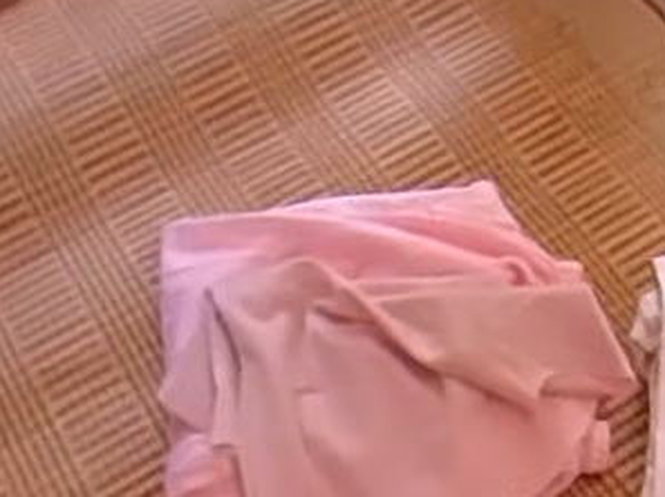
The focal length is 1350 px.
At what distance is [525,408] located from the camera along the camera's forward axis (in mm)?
490

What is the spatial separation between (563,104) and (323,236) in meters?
0.136

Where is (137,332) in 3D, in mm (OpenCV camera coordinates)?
(-78, 34, 557)

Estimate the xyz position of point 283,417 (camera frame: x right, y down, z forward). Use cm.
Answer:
(-1.8, 6.1, 49.9)

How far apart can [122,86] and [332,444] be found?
0.209 metres

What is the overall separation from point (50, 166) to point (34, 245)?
37 millimetres

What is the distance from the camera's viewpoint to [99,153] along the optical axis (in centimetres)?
60.0

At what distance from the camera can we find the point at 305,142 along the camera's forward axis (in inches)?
23.65

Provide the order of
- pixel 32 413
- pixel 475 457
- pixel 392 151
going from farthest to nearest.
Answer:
pixel 392 151, pixel 32 413, pixel 475 457

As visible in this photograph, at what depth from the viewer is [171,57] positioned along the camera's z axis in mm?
621

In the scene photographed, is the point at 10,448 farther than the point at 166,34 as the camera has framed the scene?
No

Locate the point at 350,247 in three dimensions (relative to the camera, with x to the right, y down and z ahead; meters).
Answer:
(0.007, -0.001, 0.543)

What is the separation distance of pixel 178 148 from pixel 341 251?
0.103 m

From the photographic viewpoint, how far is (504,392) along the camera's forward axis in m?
0.492

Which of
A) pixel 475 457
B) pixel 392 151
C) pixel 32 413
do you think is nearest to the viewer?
pixel 475 457

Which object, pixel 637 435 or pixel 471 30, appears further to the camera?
pixel 471 30

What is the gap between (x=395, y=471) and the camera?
19.21 inches

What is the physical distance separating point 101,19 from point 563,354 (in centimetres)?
27.7

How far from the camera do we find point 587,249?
22.24 inches

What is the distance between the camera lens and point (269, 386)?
0.505m

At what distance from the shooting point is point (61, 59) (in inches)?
24.46

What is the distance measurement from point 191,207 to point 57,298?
68mm
